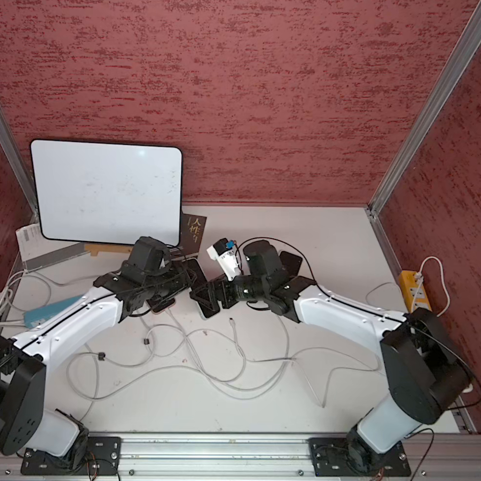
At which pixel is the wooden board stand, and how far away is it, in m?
(94, 249), 1.091 m
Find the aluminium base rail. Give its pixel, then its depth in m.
(255, 460), 0.765 m
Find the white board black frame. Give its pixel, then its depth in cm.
(86, 191), 100.7 cm
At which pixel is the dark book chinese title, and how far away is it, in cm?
(193, 225), 116.0 cm
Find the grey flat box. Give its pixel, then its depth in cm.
(38, 253), 108.8 cm
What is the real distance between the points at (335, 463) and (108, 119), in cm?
100.8
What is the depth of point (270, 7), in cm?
79.3
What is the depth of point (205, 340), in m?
0.924
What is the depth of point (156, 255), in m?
0.684
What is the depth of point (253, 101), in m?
0.972
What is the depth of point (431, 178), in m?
0.999
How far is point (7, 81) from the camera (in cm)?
93.6
